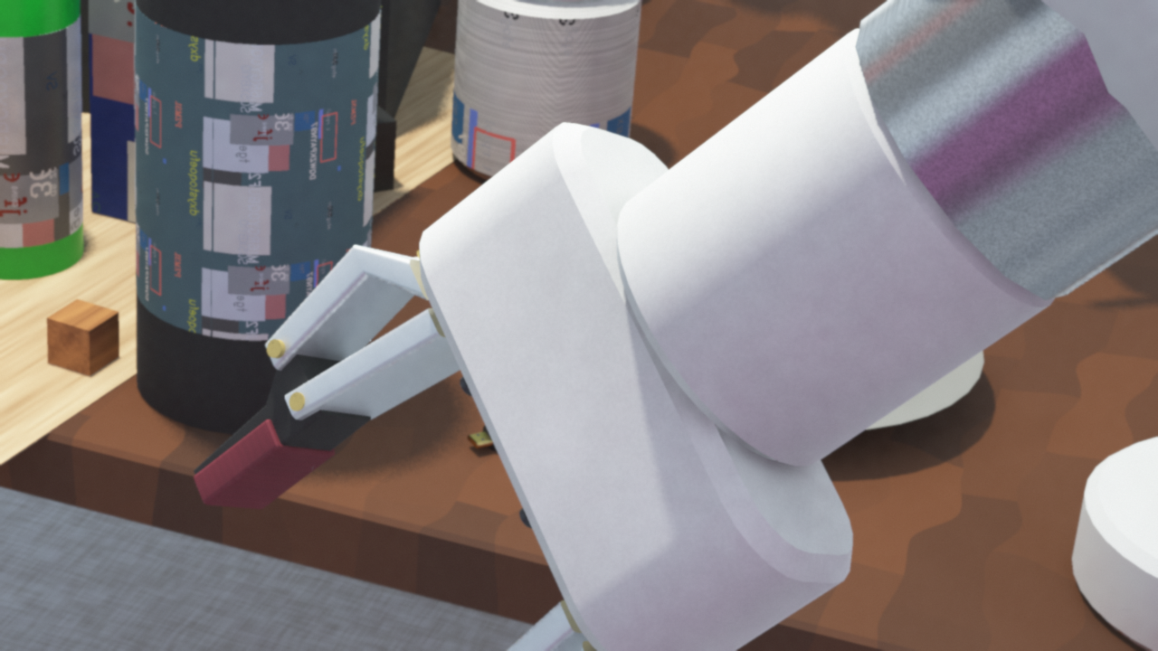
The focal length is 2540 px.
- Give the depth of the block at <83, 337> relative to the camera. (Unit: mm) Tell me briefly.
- The camera sees the block at <83, 337> at a depth of 972mm.
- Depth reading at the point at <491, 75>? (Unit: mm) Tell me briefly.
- In this image, the depth of the point at <491, 75> is roughly 1142mm.
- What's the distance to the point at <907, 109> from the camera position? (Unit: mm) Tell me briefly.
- The distance from the camera to the point at <907, 109> is 494mm.
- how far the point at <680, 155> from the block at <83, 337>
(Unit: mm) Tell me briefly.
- Straight-line distance, the point at <680, 155> to the block at <83, 337>: 354mm.
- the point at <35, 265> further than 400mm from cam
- yes
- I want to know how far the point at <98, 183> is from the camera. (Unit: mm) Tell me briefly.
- The point at <98, 183> has a depth from the camera of 1101mm.
